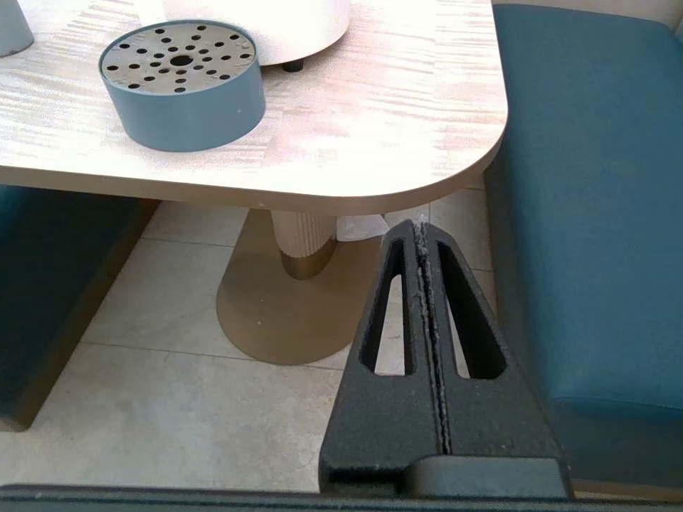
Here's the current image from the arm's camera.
### Which sits further from the lens, the point at (x=384, y=139) or the point at (x=334, y=303)?
the point at (x=334, y=303)

### For the drip tray @ (x=182, y=85) and the point at (x=61, y=91), whose distance to the camera is larger?
the point at (x=61, y=91)

### Estimate the distance from the camera to the point at (x=269, y=300). Say it as you would aloud.
one hundred nineteen centimetres

### The point at (x=510, y=33) is how far from the camera? Say it as you would aloud.
one hundred fourteen centimetres

